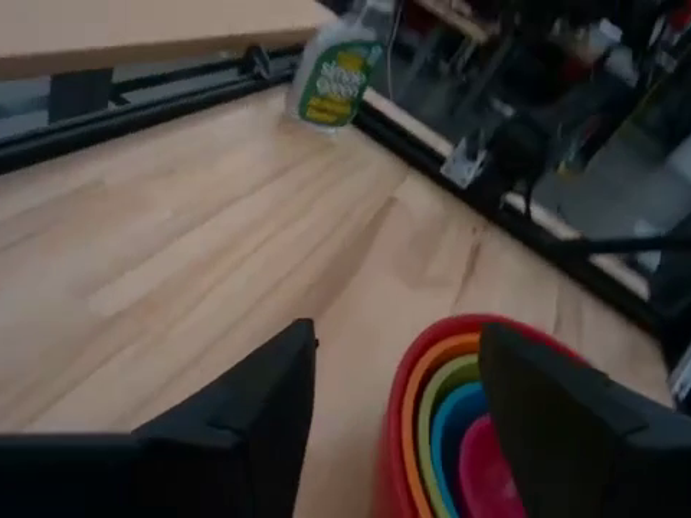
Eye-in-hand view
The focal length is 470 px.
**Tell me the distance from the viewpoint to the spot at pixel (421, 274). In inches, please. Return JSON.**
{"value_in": 22.4}

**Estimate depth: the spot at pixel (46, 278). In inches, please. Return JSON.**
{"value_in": 13.5}

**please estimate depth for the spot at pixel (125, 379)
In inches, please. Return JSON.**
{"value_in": 12.5}

